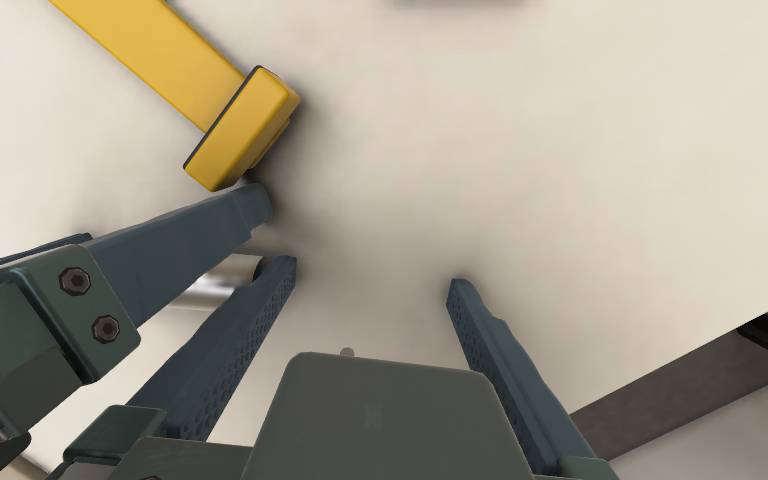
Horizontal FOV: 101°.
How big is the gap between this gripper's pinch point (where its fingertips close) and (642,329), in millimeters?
154

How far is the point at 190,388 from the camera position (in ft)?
0.252

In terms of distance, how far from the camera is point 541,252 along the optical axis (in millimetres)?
163

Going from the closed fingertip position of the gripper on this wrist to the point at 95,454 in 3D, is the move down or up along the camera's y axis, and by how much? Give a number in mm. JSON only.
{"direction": "down", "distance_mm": 17}

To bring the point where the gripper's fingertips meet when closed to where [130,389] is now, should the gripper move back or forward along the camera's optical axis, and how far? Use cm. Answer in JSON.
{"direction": "forward", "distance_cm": 2.0}

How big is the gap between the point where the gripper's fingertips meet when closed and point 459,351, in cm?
6.6

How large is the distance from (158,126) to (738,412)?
1804 millimetres

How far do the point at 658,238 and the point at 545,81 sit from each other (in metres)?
0.100

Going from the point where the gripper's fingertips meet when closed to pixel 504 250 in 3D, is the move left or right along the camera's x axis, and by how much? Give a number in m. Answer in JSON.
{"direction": "right", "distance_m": 0.067}

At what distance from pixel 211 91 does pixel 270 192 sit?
0.047 m

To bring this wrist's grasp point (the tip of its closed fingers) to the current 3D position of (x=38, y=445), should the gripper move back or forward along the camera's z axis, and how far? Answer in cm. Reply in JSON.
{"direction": "forward", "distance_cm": 3.3}

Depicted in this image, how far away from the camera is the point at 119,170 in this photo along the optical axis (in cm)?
14.8

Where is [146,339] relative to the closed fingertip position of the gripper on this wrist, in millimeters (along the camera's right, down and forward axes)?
(-127, 34, 10)

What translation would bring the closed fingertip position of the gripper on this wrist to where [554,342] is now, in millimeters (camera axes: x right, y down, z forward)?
(103, 36, 13)

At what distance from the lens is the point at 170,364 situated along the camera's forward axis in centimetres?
8.2

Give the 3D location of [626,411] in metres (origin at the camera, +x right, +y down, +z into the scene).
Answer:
(0.894, 0.632, 1.165)

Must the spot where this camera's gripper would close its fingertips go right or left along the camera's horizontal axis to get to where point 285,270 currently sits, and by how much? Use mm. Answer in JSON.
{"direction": "left", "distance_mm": 40}

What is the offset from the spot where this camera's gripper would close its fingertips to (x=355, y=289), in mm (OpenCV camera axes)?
(-10, 4, 1)

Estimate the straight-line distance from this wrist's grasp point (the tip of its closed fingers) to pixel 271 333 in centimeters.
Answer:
6.5

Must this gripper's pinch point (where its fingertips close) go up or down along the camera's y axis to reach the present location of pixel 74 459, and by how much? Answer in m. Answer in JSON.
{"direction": "down", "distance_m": 0.017}
